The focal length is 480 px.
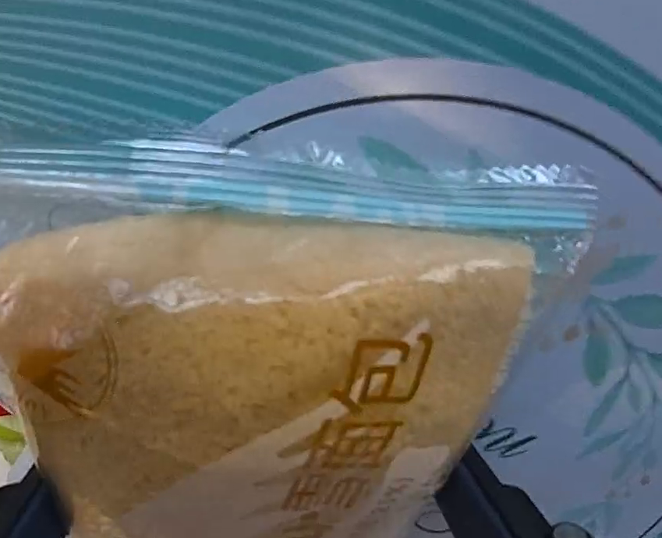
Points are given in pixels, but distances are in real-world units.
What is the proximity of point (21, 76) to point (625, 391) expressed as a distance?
0.478 ft

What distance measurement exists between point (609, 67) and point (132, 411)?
9.1cm

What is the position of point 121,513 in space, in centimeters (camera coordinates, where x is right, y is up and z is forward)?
(-3.9, -4.7, 7.7)

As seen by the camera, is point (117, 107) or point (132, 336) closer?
point (132, 336)

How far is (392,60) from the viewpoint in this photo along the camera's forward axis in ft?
0.229

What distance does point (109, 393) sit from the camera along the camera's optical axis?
0.203ft

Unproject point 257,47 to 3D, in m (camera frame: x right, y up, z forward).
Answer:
(-0.011, 0.037, 0.073)

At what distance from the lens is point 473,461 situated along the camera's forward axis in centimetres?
8.9

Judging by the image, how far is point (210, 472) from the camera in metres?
0.070

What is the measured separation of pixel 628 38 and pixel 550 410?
0.073 metres

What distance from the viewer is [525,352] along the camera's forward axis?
88 mm

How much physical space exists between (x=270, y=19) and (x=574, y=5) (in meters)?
0.049

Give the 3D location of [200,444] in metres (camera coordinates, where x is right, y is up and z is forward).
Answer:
(-0.019, -0.027, 0.067)

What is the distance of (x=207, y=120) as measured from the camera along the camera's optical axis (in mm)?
80

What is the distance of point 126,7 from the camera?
73 mm

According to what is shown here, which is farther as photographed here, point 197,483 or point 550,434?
point 550,434

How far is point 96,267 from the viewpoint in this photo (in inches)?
2.22

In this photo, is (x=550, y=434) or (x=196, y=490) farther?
(x=550, y=434)

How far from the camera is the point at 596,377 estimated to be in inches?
3.36

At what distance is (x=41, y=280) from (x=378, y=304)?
45 millimetres

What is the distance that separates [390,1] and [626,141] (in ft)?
0.143
